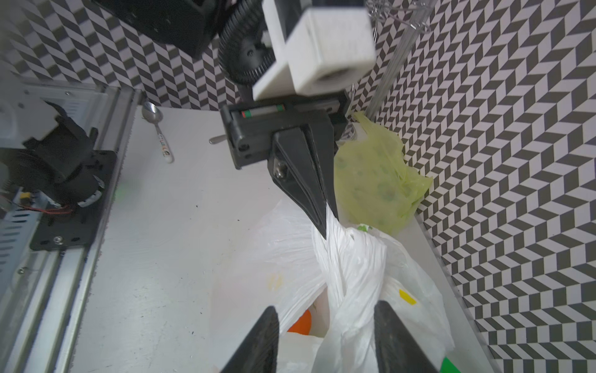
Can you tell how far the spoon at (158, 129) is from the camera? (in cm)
I'd estimate 51.0 centimetres.
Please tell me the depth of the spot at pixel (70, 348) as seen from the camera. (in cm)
Its depth is about 28.7 centimetres.
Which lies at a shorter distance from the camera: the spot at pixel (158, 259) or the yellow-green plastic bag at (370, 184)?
Pretty sure it's the spot at pixel (158, 259).
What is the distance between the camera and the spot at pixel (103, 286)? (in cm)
33.0 centimetres.
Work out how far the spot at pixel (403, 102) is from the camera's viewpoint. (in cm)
Estimated at 65.8 centimetres.
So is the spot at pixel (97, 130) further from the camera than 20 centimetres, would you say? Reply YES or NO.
YES
